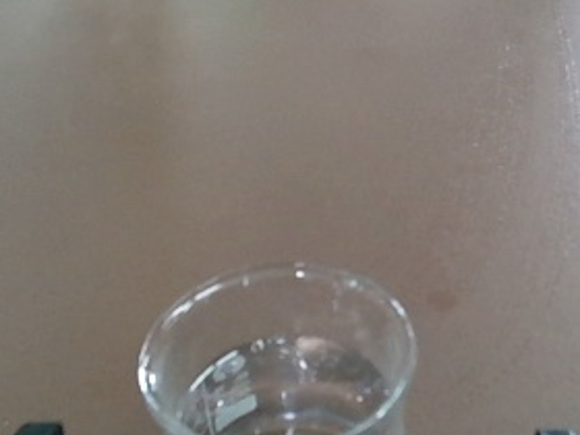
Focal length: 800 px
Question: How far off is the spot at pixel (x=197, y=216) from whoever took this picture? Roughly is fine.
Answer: Roughly 29 cm.

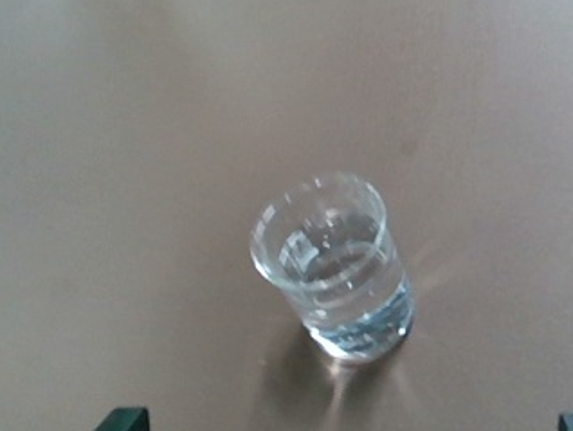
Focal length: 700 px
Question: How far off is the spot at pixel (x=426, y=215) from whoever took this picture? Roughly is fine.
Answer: Roughly 31 cm.

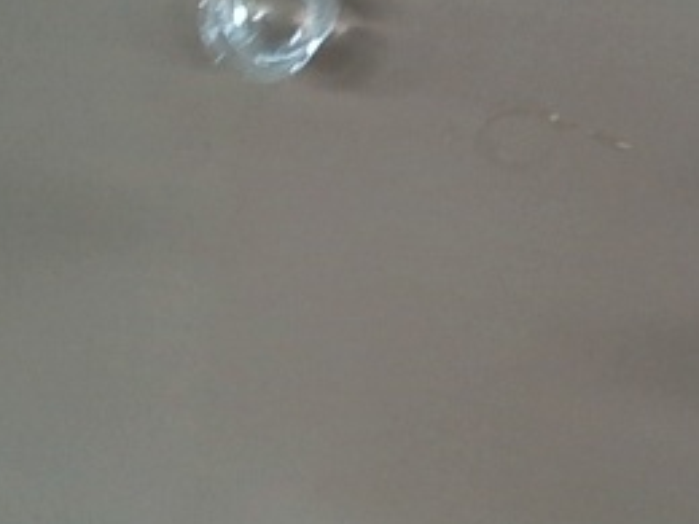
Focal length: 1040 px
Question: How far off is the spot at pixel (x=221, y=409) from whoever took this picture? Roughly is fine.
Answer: Roughly 57 cm.

